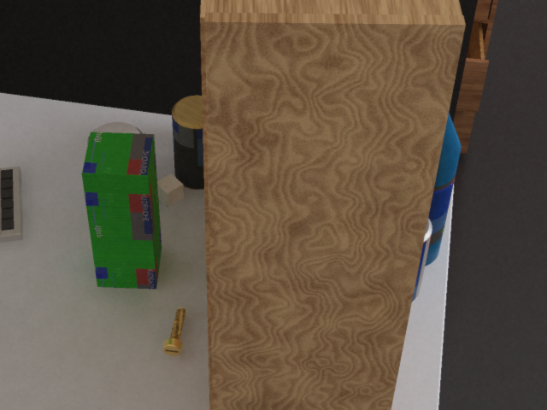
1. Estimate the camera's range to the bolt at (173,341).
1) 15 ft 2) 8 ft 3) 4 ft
3
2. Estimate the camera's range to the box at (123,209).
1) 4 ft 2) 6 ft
1
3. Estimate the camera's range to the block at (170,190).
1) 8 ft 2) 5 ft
2
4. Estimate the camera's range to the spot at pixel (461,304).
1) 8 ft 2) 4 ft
1
